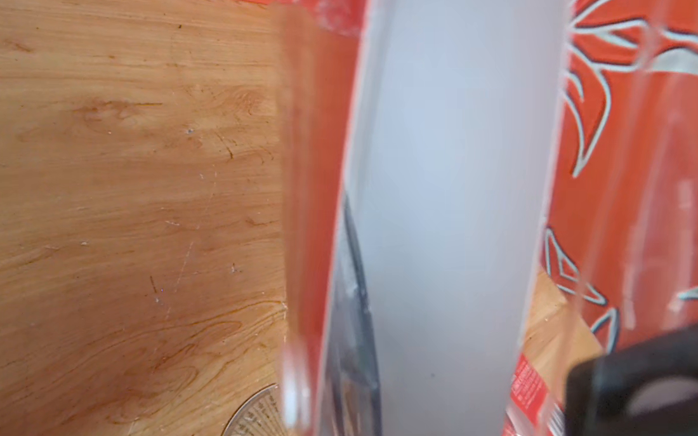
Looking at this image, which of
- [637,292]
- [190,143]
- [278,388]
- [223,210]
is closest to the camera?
[278,388]

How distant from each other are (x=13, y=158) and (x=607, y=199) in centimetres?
54.7

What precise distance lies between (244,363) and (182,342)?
0.037 metres

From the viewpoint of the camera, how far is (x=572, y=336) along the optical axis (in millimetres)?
426

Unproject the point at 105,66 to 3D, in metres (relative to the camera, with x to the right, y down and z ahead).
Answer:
(-0.187, -0.108, 0.344)

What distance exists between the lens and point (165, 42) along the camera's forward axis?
15.49 inches

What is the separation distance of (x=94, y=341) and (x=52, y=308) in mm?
27

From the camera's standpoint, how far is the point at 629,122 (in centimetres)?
45.7

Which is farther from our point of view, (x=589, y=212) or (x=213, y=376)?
(x=589, y=212)

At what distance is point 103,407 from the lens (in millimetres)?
214

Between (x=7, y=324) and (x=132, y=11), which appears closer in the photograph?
(x=7, y=324)

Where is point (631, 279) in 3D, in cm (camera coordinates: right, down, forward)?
(33.1, 6.8, 47.9)

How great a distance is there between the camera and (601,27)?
0.461 metres

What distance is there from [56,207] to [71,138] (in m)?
0.055

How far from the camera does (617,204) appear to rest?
1.566 feet

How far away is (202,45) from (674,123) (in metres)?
0.478

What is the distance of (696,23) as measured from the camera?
40.1cm

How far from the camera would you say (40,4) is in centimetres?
34.9

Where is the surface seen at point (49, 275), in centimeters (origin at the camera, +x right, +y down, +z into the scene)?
(-16.1, 3.0, 23.9)

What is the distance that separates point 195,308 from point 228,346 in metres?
0.030

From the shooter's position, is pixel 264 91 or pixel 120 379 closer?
pixel 120 379

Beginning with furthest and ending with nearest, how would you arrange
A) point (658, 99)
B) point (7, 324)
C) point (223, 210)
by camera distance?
1. point (658, 99)
2. point (223, 210)
3. point (7, 324)

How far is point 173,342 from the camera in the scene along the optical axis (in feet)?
0.810
